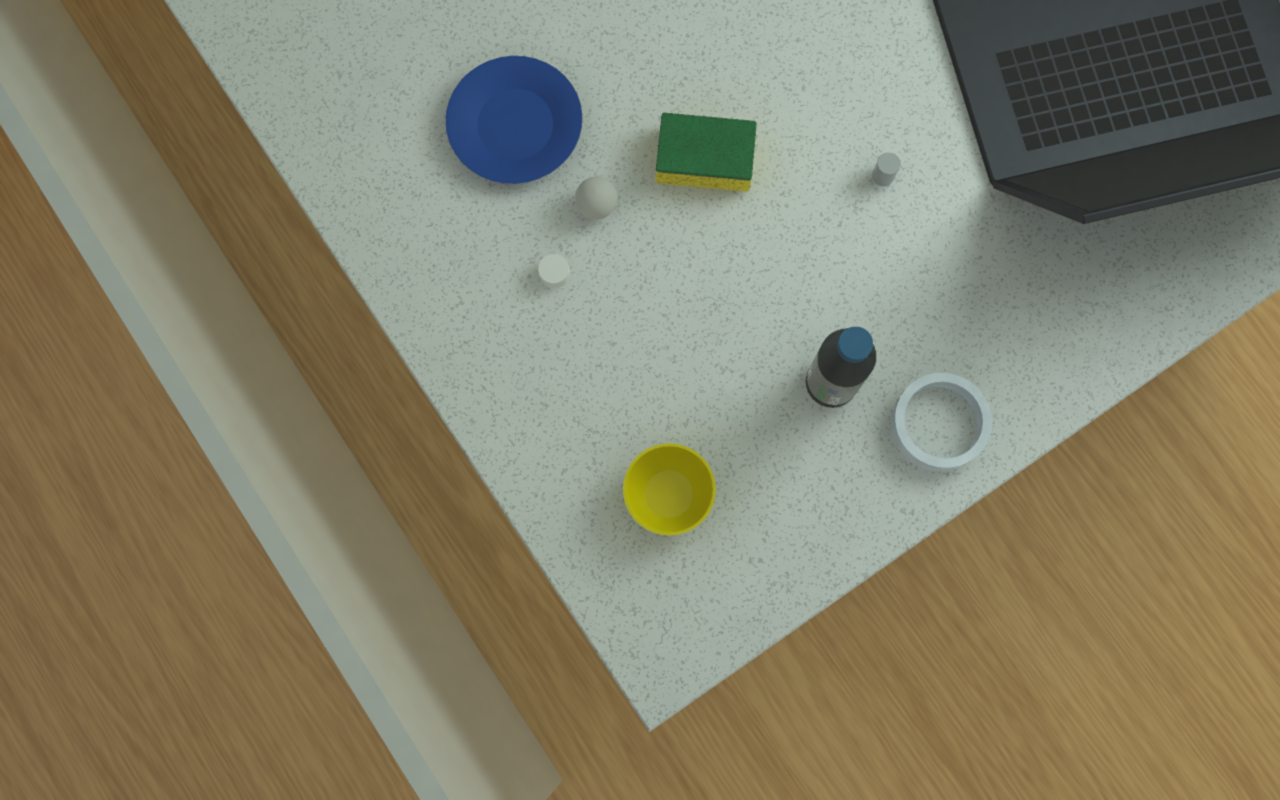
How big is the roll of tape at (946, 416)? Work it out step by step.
True size ≈ 9.8 cm
Edge pixels: (906, 457), (976, 387)
Size in pixels = √((976 − 906)² + (457 − 387)²) = 99 px
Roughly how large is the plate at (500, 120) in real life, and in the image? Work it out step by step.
True size ≈ 14.0 cm
Edge pixels: (445, 120), (581, 120)
Size in pixels = 581 − 445 = 136 px
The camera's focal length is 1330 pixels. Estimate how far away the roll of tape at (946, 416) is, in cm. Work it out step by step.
Depth = focal length × true size / size in pixels = 1330 × 9.8 / 99 = 131.7 cm
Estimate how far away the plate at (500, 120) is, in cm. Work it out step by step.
Depth = focal length × true size / size in pixels = 1330 × 14.0 / 136 = 136.9 cm
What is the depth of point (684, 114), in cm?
134.3
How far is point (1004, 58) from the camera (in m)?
1.38
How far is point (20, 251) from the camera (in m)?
2.23
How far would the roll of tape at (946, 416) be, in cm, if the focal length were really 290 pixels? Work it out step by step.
Depth = focal length × true size / size in pixels = 290 × 9.8 / 99 = 28.7 cm
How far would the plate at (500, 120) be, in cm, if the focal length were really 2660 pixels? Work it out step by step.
Depth = focal length × true size / size in pixels = 2660 × 14.0 / 136 = 273.8 cm
